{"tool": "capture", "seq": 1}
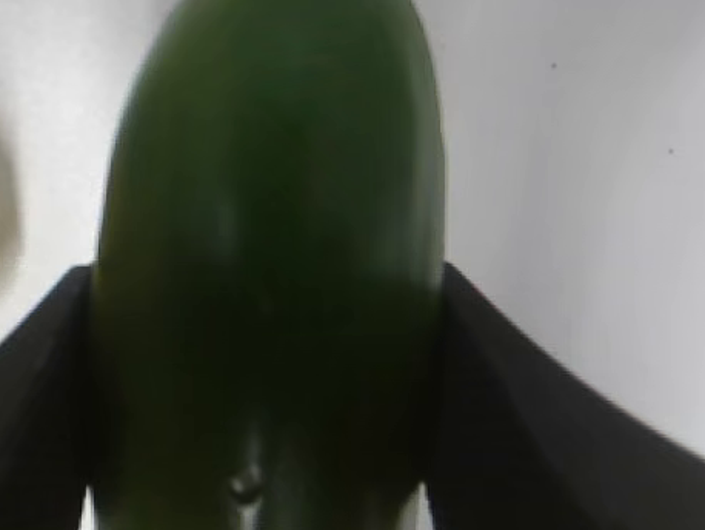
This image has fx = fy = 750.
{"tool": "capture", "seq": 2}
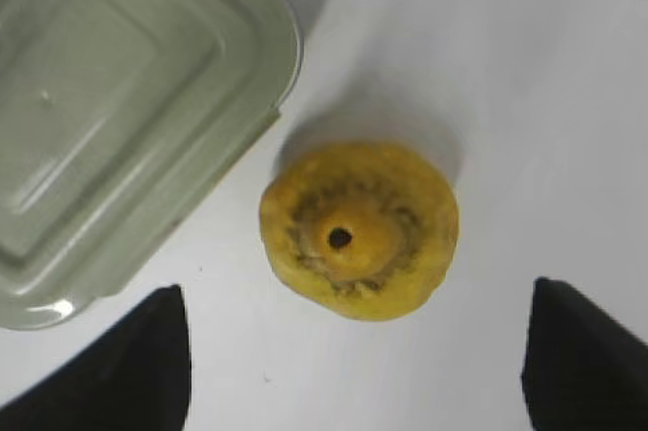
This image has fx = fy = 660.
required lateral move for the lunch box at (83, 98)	Left.
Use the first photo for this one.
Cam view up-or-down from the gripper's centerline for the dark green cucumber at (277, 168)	Up.
